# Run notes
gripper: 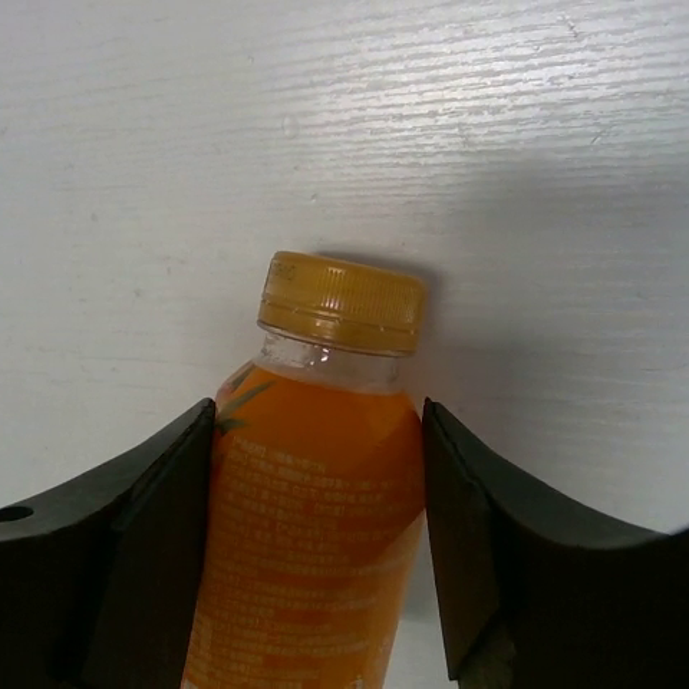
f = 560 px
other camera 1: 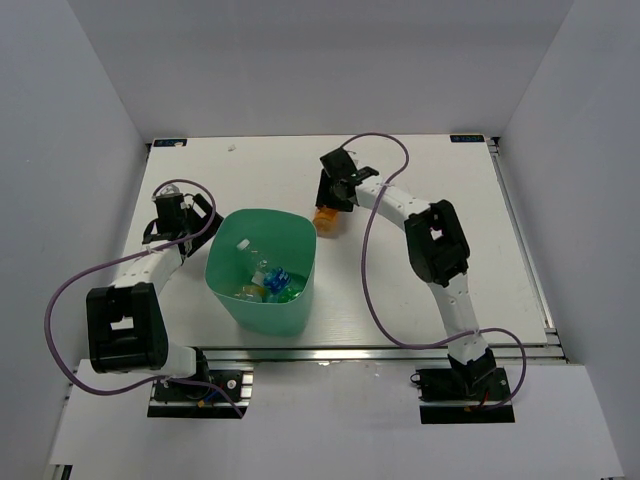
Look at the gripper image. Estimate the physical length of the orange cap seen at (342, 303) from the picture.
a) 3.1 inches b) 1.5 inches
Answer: b) 1.5 inches
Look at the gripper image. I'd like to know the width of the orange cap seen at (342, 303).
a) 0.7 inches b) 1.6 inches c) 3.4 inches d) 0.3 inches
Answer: a) 0.7 inches
